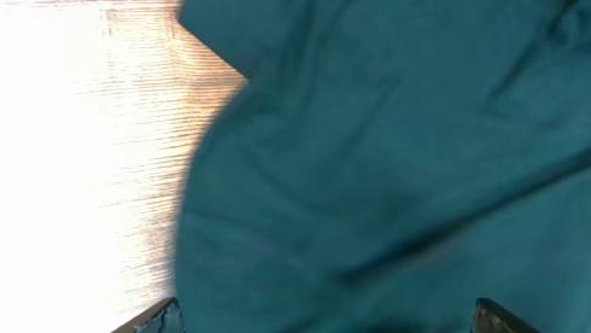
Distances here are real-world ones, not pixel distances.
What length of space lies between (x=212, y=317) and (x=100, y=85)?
0.16m

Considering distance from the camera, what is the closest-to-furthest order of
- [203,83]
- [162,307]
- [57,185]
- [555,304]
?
[162,307], [57,185], [203,83], [555,304]

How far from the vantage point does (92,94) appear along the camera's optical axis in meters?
0.24

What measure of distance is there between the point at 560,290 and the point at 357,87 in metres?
0.29

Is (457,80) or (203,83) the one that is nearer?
(203,83)

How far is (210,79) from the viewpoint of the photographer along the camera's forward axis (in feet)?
0.87

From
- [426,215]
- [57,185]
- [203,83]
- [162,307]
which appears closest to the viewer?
[162,307]

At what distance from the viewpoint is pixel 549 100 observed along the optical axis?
36.8 centimetres

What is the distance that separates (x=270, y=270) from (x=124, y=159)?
0.12 metres

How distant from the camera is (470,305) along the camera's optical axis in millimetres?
322

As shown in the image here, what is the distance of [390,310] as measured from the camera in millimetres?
295

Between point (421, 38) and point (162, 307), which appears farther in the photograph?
point (421, 38)

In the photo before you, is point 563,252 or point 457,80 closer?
point 457,80

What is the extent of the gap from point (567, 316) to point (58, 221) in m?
0.44

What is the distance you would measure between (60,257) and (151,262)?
0.155 feet

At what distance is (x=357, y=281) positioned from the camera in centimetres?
28.8

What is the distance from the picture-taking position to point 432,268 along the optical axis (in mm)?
311

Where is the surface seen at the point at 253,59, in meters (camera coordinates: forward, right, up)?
(0.275, -0.028, 0.073)

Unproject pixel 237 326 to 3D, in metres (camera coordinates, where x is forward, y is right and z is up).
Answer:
(0.257, -0.038, -0.105)

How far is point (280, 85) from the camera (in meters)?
0.28

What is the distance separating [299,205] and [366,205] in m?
0.05

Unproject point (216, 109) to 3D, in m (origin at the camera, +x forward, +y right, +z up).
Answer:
(0.265, -0.051, 0.037)

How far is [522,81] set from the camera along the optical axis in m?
0.35
